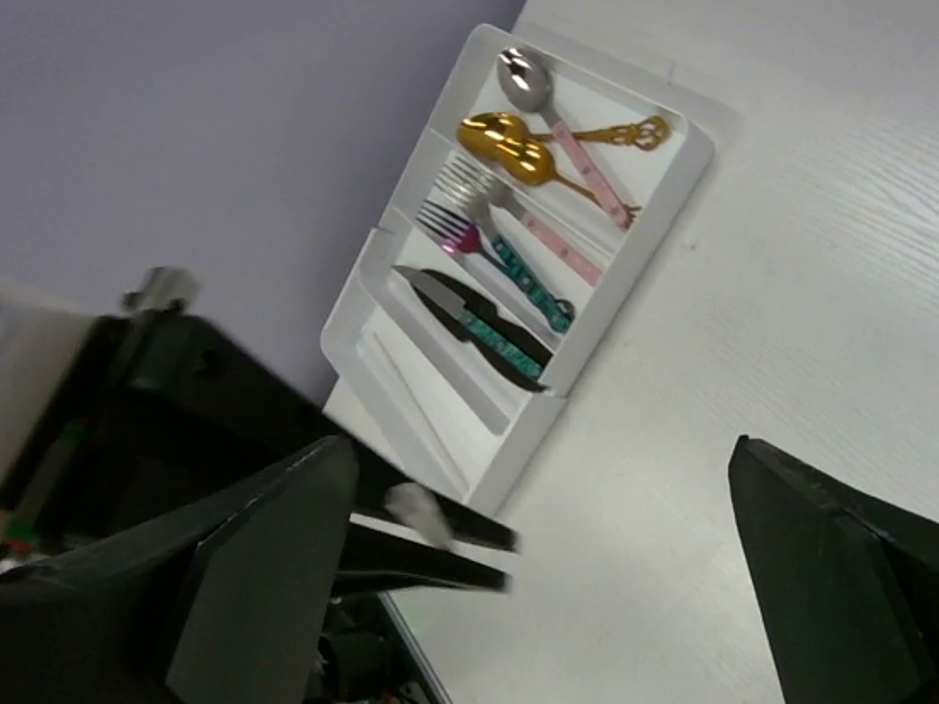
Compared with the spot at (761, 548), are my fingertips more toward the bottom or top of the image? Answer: Top.
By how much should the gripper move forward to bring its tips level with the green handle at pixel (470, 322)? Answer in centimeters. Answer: 31.6
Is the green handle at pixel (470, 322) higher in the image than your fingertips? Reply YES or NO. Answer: YES.
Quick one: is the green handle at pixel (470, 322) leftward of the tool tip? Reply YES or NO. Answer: YES.
